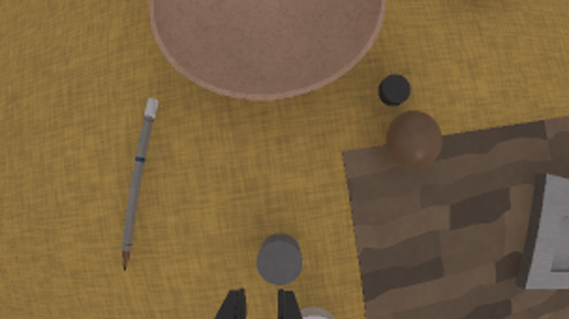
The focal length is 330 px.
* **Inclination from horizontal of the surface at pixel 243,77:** 41 deg
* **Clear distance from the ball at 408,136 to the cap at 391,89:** 1.0 cm
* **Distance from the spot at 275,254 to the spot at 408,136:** 11.3 cm
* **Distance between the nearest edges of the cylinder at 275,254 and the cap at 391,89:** 12.0 cm
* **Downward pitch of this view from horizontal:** 87 deg
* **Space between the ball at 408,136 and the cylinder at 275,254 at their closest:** 8.8 cm
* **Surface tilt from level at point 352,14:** 41 deg
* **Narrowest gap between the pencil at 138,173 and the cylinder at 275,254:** 9.8 cm
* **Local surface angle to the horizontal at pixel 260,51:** 0 deg
